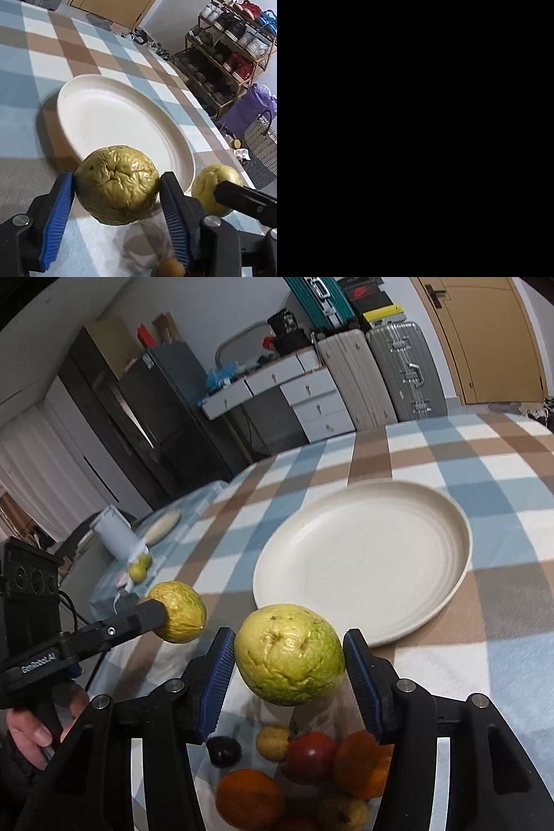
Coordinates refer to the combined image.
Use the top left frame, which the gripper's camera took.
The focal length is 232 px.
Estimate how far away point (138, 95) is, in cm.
36.1
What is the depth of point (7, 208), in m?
0.15
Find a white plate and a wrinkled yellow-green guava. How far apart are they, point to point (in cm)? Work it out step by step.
White plate: at (108, 114), depth: about 31.1 cm
Wrinkled yellow-green guava: at (117, 189), depth: about 10.6 cm
Gap in the image plane: about 3.9 cm
Depth gap = 31.1 - 10.6 = 20.5 cm
Straight-line distance = sqrt(gap in the image plane^2 + depth gap^2) = sqrt(3.9^2 + 20.5^2) = 20.9 cm
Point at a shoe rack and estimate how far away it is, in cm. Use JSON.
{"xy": [231, 54], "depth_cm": 154.0}
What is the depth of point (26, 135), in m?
0.22
